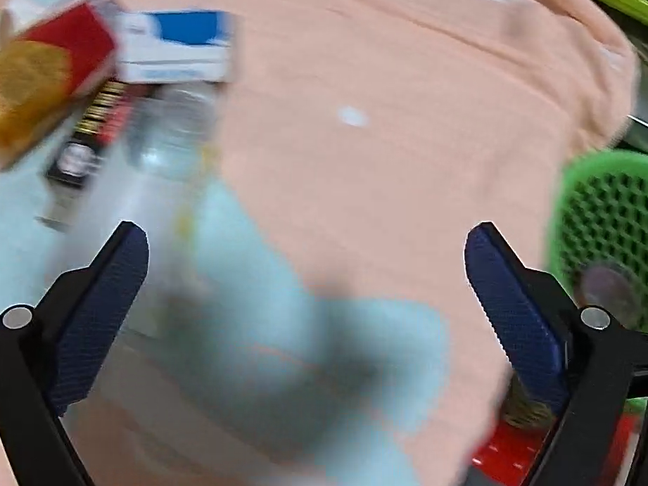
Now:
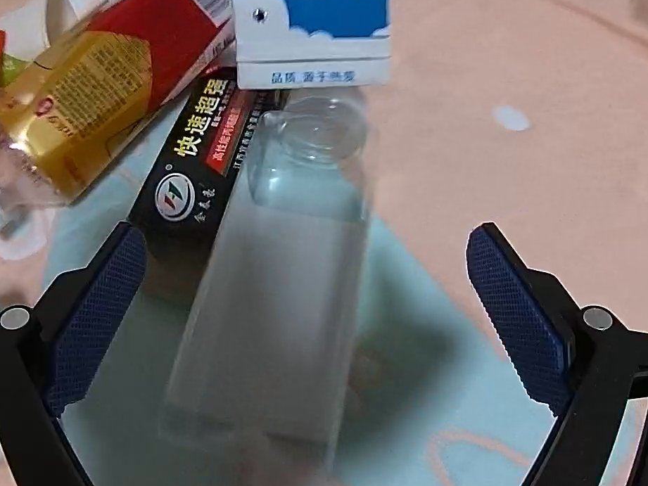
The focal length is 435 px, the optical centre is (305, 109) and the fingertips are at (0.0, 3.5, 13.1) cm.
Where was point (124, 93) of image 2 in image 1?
[49, 85]
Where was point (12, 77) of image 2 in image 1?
out of view
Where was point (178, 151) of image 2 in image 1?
[82, 130]
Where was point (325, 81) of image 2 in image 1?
[180, 77]
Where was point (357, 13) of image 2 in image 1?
[202, 27]
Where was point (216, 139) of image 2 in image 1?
[111, 122]
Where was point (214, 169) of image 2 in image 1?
[107, 142]
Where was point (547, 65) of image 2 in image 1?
[398, 76]
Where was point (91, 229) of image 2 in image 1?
[17, 188]
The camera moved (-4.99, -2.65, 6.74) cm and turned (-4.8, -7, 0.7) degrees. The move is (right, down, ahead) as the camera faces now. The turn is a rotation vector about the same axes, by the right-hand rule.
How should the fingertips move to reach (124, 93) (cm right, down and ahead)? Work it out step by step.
Match in image 1: (49, 85)
Lens distortion: large, but it mostly cancels out here
With the camera's turn undone = (49, 85) rotated by (4.8, 7, -0.7) degrees = (114, 53)
Shift in y = 53 − 93 = -40 px
Pixels from centre = 53 − 109 = -56 px
Depth = (focal length × move down − pixels from centre × move ahead) ÷ shift = (435 × (-2.65) − (-56) × 6.74) ÷ (-40) = (-1152.75 − (-377.44)) ÷ (-40) = -775.31 ÷ (-40) = 19.4 cm
Right of the camera ≈ -8.5 cm
Down from the camera ≈ -0.7 cm
Offset = (right, down, depth) − fingertips = (-8.5, -0.7, 19.4) − (0.0, 3.5, 13.1) = (-8.5, -4.2, 6.3) cm
Between the fingers? no
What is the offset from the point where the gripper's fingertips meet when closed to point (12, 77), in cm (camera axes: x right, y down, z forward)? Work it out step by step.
Match in image 1: out of view, so can't triangulate
Depth ≈ 21.6 cm
Right of the camera ≈ -17.5 cm
Down from the camera ≈ -1.9 cm
Offset = (right, down, depth) − fingertips = (-17.5, -1.9, 21.6) − (0.0, 3.5, 13.1) = (-17.5, -5.4, 8.5) cm
Between the fingers? no
